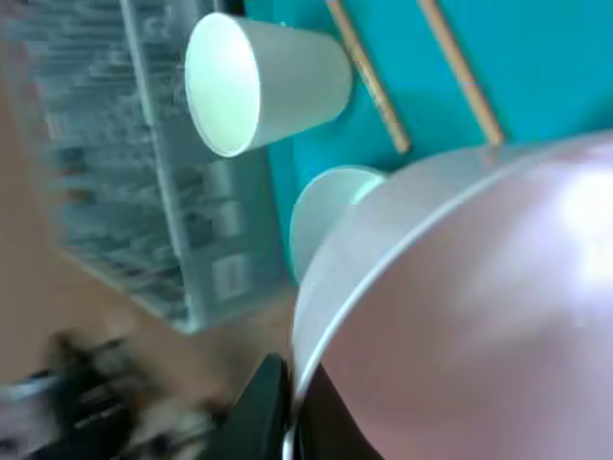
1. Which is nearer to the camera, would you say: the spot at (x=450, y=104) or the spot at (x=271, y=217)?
The spot at (x=450, y=104).
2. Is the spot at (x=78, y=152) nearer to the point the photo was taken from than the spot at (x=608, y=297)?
Nope.
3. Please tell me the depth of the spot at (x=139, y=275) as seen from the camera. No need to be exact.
Approximately 47 centimeters.
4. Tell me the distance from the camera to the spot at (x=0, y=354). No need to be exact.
Approximately 80 centimeters.
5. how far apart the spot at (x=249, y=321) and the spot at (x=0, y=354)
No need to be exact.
Approximately 65 centimeters.
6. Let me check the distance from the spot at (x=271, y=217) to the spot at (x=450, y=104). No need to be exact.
Approximately 17 centimeters.
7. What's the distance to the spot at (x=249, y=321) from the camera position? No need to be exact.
Approximately 47 centimeters.
